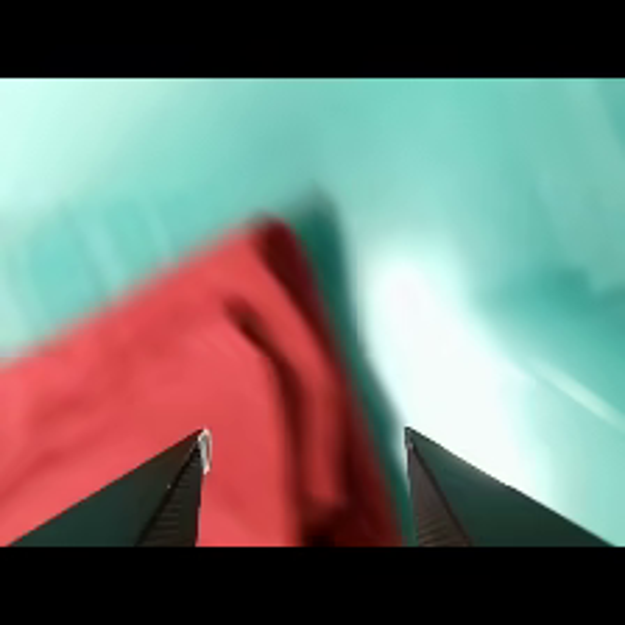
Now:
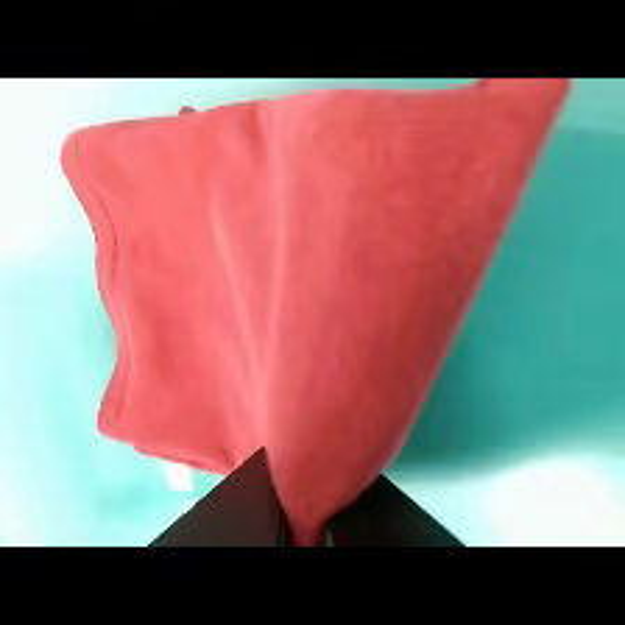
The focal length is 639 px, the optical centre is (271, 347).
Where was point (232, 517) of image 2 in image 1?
on the gripper
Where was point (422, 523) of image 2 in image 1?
on the gripper
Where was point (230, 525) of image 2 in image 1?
on the gripper
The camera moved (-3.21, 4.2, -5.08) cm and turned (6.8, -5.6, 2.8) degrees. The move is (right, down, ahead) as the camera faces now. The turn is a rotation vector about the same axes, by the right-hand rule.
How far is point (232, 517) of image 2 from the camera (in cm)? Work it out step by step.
Match in image 1: it moves with the camera, so can't triangulate
Depth by eye ≈ 11.4 cm
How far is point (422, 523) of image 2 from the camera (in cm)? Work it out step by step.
Match in image 1: it moves with the camera, so can't triangulate
Depth by eye ≈ 11.2 cm
